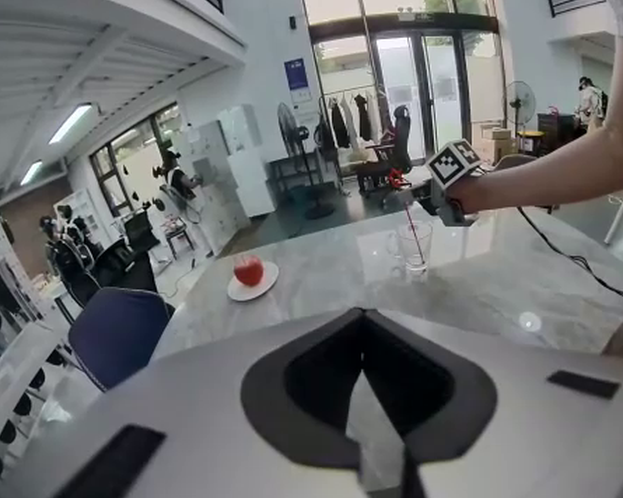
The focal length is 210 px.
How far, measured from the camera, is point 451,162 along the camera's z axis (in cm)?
29.1

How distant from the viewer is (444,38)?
1.946m

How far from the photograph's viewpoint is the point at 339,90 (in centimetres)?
275.2

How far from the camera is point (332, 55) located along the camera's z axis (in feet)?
8.062

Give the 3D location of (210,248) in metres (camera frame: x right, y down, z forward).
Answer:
(-1.462, 0.021, 3.078)

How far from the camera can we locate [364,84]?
2651 mm

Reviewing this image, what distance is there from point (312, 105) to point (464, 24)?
121.56 inches

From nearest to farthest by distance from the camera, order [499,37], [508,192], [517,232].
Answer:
[508,192]
[517,232]
[499,37]

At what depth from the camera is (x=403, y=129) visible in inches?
79.22

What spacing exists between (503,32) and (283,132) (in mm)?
4250

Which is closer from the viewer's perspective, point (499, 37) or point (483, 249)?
point (483, 249)

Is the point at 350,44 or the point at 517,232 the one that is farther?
the point at 350,44

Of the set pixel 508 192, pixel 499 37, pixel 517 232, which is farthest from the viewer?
pixel 499 37

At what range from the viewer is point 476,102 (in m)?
2.415

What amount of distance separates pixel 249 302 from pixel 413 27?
422.2 centimetres

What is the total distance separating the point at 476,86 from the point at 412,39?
1.438 meters

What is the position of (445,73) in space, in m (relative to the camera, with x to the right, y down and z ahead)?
(2.153, -2.919, 2.301)

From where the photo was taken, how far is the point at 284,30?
2147 mm

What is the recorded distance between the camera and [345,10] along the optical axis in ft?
6.532

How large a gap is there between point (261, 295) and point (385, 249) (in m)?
0.351

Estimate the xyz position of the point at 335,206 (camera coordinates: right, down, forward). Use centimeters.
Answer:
(31.3, -57.5, 282.4)

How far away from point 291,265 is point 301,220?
2.135 metres
